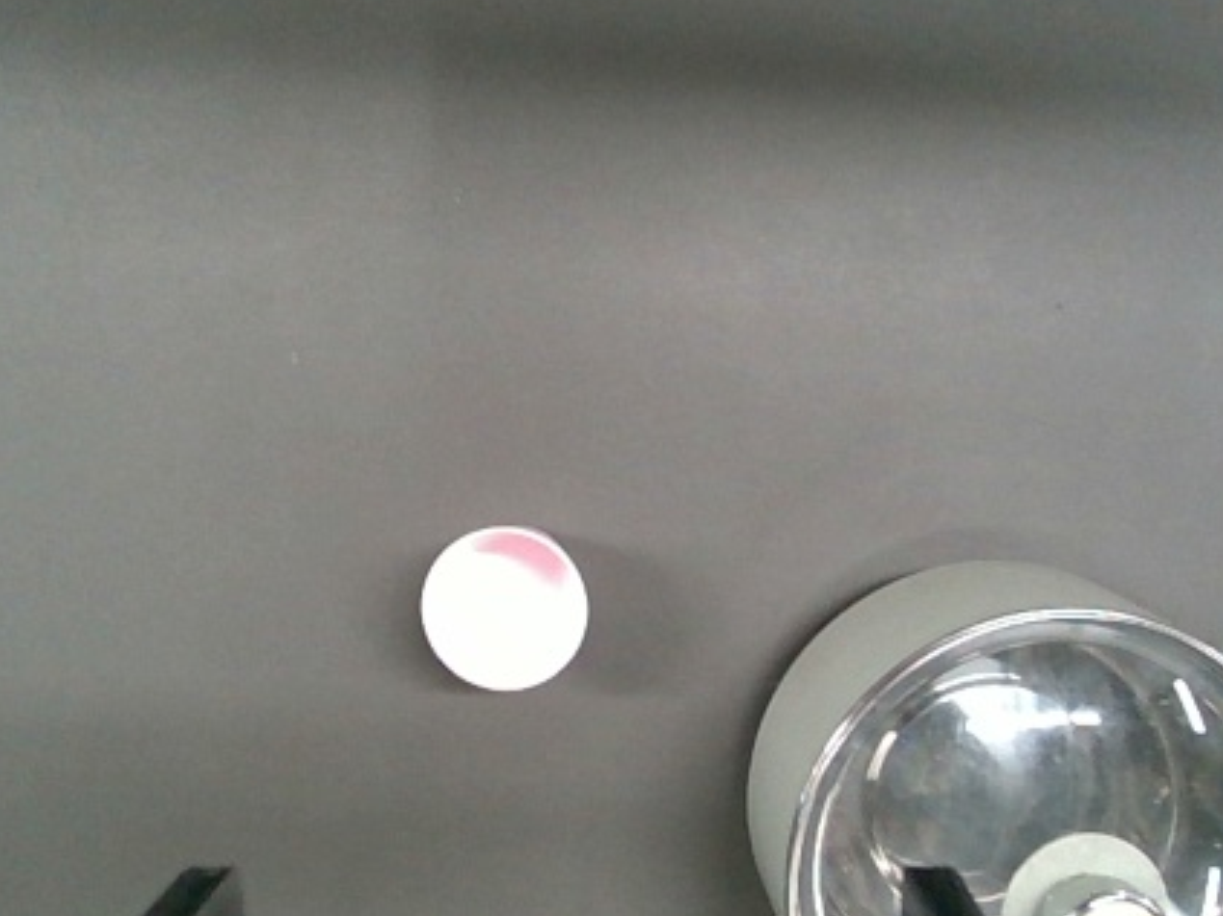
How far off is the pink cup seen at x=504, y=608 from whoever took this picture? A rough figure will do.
Close to 55 cm.

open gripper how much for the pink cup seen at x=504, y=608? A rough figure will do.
Close to 8 cm.

